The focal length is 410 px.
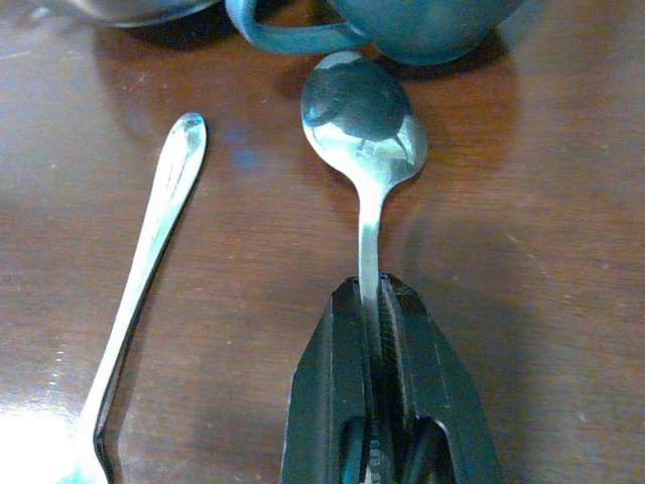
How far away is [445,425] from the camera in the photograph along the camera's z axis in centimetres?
6.6

